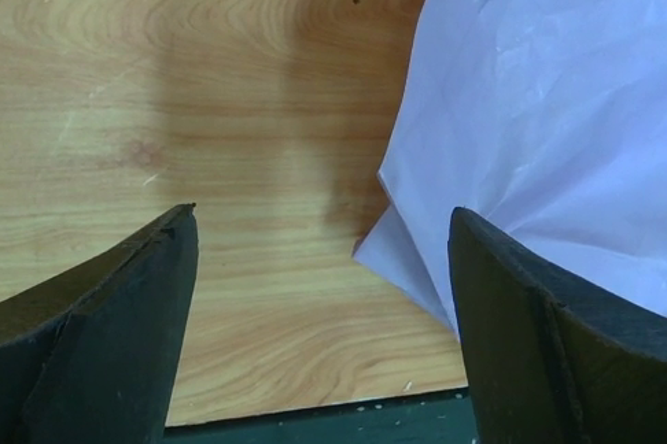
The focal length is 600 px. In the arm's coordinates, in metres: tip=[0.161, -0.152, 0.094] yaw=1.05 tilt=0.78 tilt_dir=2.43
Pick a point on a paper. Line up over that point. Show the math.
Paper: pixel (648, 108)
Where the gripper would land: (279, 164)
Offset right in the picture: about 0.119 m
Offset up in the picture: about 0.026 m
Picture right, in the arm's axes = (cos(yaw), sin(yaw)) = (cos(1.05), sin(1.05)) = (0.498, 0.867)
Picture up, in the arm's axes = (-sin(yaw), cos(yaw)) = (-0.867, 0.498)
Move = offset right * picture right + offset up * picture up = 0.119 * (0.498, 0.867) + 0.026 * (-0.867, 0.498) = (0.037, 0.116) m
Goal = tip + move = (0.161, -0.152) + (0.037, 0.116) = (0.198, -0.036) m
Distance to move = sqrt(0.037^2 + 0.116^2) = 0.122 m
Lined up to begin with (within 0.02 m)? 0.122 >= 0.02, so no
